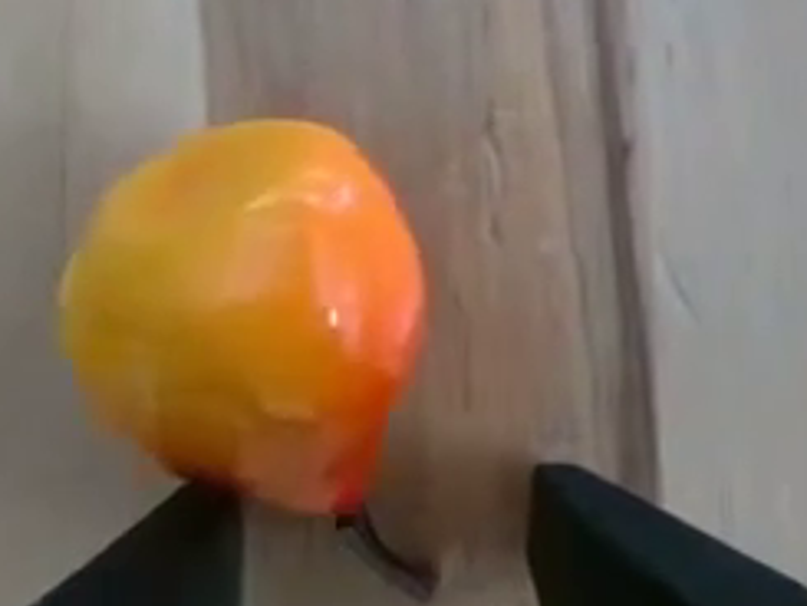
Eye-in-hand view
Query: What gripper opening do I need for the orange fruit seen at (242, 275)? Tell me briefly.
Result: roughly 1.1 inches
